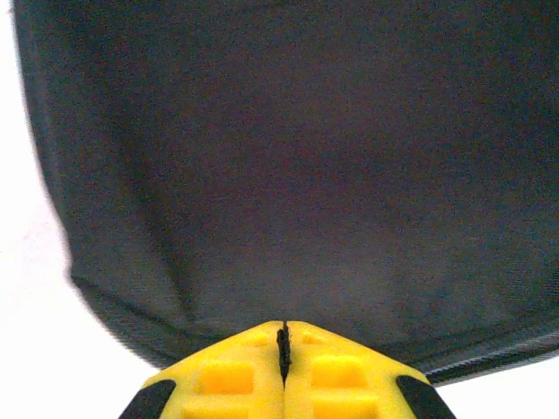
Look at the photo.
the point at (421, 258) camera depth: 17.4 centimetres
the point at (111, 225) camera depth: 16.3 centimetres
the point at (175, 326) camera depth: 16.1 centimetres
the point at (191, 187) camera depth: 16.8 centimetres
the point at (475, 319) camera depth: 17.2 centimetres
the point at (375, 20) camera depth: 17.3 centimetres
